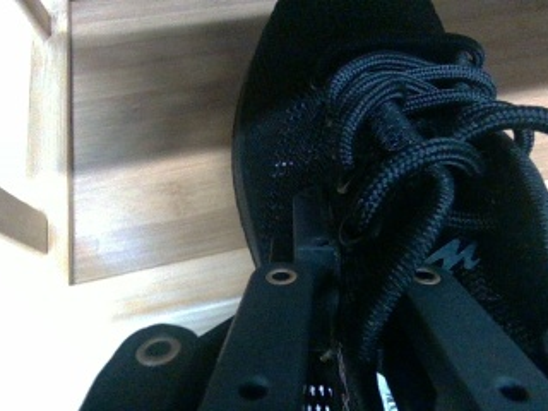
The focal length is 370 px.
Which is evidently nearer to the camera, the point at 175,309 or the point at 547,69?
the point at 175,309

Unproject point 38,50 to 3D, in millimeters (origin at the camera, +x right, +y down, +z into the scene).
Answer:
(-139, -92, 227)

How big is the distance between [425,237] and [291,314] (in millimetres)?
32

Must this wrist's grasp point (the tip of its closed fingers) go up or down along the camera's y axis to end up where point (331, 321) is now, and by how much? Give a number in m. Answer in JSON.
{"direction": "down", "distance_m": 0.018}

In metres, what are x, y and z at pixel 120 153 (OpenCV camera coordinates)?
(-0.080, -0.027, 0.200)

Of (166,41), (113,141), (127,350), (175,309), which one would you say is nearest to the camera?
(127,350)

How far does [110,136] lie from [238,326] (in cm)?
17.5

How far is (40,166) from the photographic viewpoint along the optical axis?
0.20m

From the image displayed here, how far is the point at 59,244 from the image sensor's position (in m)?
0.18

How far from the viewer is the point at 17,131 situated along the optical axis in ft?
0.68

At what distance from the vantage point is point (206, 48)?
0.23 metres

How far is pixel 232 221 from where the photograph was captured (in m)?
0.18

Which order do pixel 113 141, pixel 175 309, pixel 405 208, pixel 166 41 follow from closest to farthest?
1. pixel 405 208
2. pixel 175 309
3. pixel 113 141
4. pixel 166 41

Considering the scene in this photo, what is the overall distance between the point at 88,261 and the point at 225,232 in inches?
2.50

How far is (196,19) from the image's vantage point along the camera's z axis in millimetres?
240

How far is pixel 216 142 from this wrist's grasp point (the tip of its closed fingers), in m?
0.11

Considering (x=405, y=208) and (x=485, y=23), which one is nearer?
(x=405, y=208)

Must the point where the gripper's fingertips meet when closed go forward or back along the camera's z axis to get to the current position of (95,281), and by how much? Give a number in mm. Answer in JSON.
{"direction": "forward", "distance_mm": 59}

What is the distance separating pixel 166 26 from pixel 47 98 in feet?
0.27

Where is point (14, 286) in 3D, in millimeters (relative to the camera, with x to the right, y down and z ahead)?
(-117, 37, 175)

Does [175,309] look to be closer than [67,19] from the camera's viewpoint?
Yes

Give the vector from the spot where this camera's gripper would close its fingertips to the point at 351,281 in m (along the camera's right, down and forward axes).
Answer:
(0.001, 0.009, -0.032)

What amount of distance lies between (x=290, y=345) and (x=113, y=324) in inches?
5.38

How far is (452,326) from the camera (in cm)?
5.9

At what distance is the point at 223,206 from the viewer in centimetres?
18.6

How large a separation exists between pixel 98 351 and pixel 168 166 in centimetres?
9.2

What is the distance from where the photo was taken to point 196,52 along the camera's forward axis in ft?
0.75
